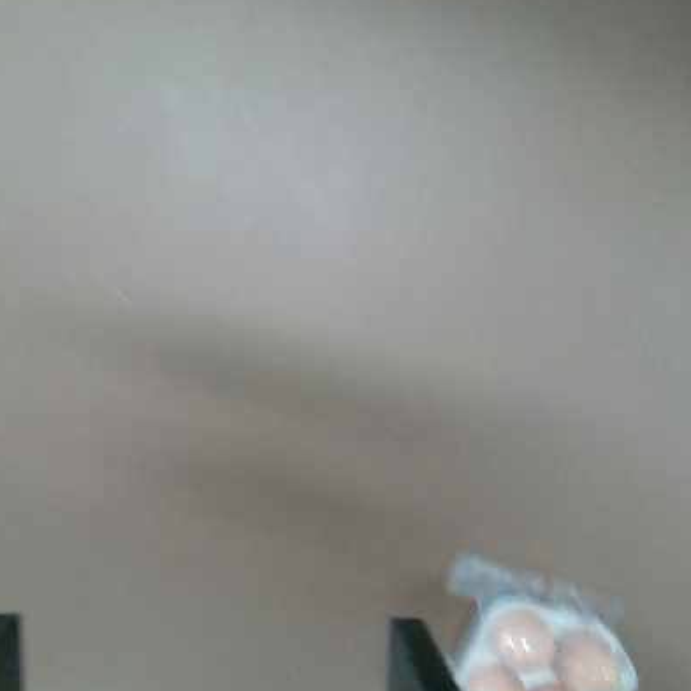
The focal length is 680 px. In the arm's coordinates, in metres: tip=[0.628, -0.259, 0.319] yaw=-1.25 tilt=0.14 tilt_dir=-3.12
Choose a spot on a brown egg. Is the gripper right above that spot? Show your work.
Brown egg: pixel (519, 635)
Spot straight below the gripper: (254, 364)
Gap right in the picture ≈ 0.188 m
Gap up in the picture ≈ -0.192 m
Picture right, in the arm's axes = (cos(yaw), sin(yaw)) = (cos(-1.25), sin(-1.25)) = (0.315, -0.949)
Picture up, in the arm's axes = (-sin(yaw), cos(yaw)) = (0.949, 0.315)
Move = gap right × picture right + gap up × picture up = 0.188 × (0.315, -0.949) + (-0.192) × (0.949, 0.315) = (-0.123, -0.239) m
Target = tip + move = (0.628, -0.259) + (-0.123, -0.239) = (0.505, -0.498) m
Distance to move = √((-0.123)² + (-0.239)²) = 0.269 m
Lined up (within 0.02 m)? 0.269 ≥ 0.02, so no
